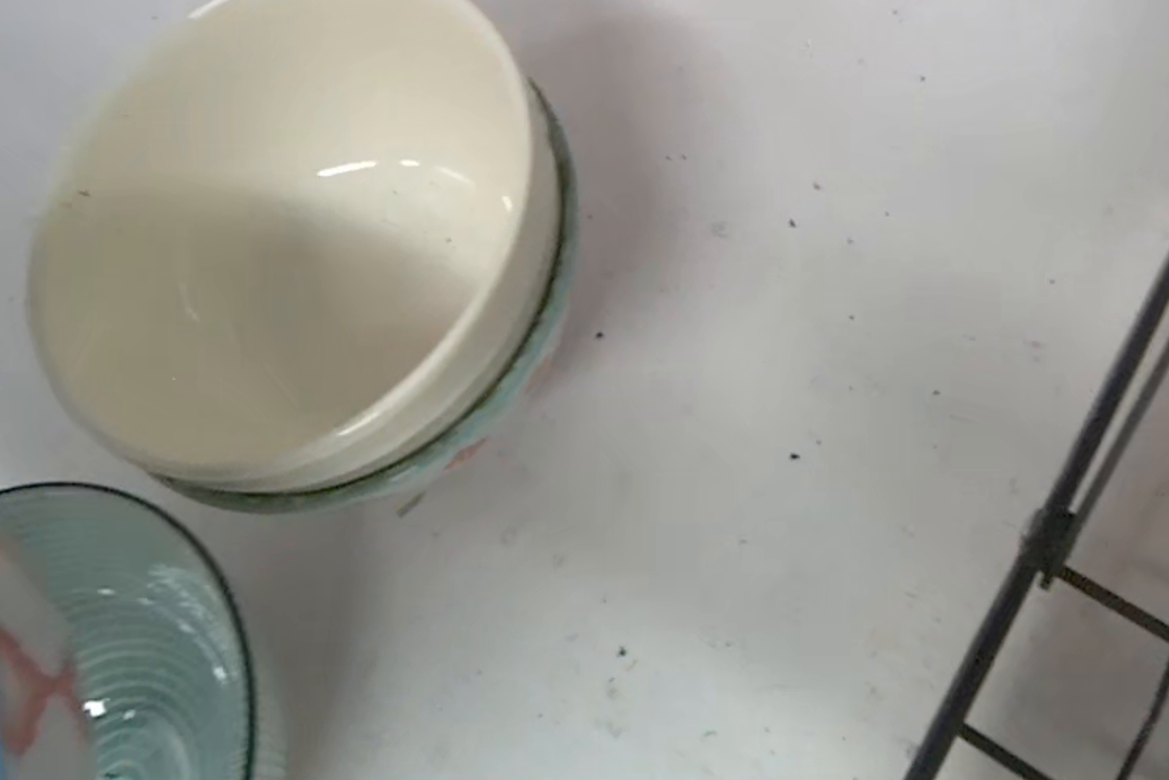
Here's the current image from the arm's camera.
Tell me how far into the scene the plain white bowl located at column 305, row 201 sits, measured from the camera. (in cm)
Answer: Approximately 27.6 centimeters
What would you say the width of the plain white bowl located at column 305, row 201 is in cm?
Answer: Approximately 11.4 centimeters
